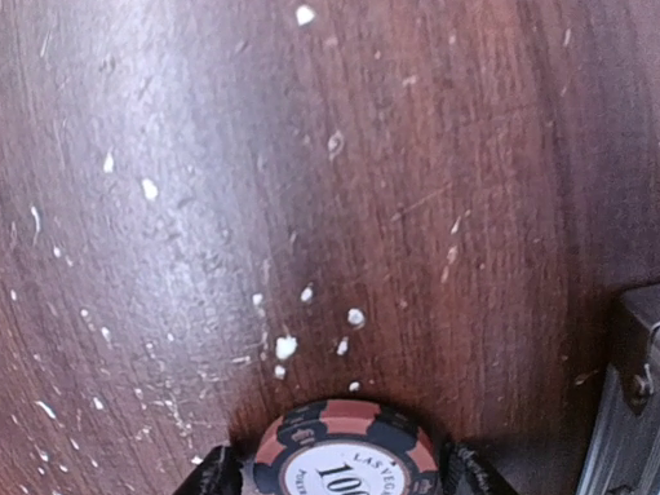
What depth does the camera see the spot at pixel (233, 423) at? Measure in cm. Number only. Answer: 9.4
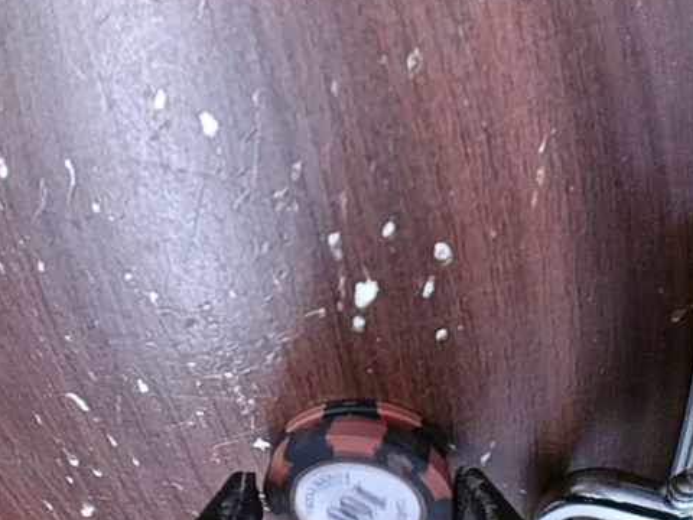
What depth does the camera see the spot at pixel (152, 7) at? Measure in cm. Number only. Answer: 7.1
